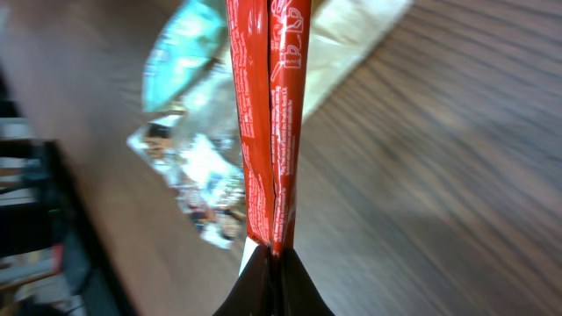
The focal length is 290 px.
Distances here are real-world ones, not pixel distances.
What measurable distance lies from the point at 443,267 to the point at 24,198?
482 millimetres

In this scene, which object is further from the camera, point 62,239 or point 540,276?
point 62,239

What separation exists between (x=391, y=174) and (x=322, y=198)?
5.0cm

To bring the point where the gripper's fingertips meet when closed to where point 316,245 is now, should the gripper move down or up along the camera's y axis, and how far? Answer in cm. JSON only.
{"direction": "down", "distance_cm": 3.0}

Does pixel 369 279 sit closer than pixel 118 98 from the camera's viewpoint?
Yes

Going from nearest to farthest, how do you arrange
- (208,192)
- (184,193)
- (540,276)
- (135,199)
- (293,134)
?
(293,134) → (540,276) → (208,192) → (184,193) → (135,199)

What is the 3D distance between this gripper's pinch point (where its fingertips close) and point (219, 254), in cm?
18.0

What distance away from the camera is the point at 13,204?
35.2cm

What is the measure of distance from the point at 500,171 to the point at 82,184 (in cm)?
47.4

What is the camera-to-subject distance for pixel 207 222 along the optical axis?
8.78 inches

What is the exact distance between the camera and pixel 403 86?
0.176 metres

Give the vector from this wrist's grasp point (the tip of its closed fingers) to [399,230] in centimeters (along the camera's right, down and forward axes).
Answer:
(7.5, 1.1, 8.2)

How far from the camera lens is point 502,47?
0.492 ft

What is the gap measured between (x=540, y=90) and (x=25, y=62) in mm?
754

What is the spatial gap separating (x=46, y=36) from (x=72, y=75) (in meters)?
0.133

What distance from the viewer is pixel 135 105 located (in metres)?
0.336

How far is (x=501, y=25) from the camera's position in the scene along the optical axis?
15.0 centimetres

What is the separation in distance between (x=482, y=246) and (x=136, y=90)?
35.7 centimetres

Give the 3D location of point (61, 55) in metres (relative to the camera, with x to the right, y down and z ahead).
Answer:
(-0.349, -0.163, 0.455)

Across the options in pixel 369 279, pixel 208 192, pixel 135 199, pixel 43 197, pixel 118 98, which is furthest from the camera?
pixel 43 197

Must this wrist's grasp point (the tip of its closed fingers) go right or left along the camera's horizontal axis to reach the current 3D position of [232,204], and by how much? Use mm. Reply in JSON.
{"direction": "left", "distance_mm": 34}

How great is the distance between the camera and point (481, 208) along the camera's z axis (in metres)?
0.154

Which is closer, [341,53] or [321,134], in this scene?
[341,53]

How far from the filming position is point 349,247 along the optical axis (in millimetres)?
194

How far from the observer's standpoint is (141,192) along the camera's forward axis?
0.325m

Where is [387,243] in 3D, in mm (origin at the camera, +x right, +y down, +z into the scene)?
(69, 55, 180)

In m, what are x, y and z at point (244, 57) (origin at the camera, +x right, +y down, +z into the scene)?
(-0.009, -0.026, 0.074)
